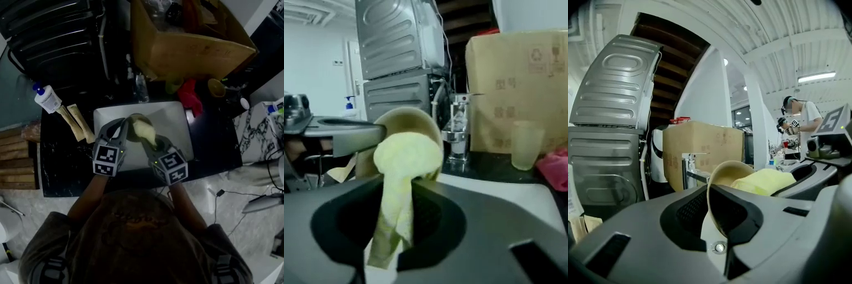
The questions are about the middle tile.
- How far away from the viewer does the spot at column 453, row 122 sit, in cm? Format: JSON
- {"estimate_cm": 26.5}
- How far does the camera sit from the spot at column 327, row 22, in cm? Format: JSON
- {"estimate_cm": 98.9}
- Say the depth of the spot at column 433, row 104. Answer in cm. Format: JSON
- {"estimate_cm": 63.3}
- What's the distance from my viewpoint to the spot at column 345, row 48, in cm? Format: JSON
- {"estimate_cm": 157.7}
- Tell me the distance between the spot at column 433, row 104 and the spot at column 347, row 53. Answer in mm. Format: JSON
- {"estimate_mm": 2361}
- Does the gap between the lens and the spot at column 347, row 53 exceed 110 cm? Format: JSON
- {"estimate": true}
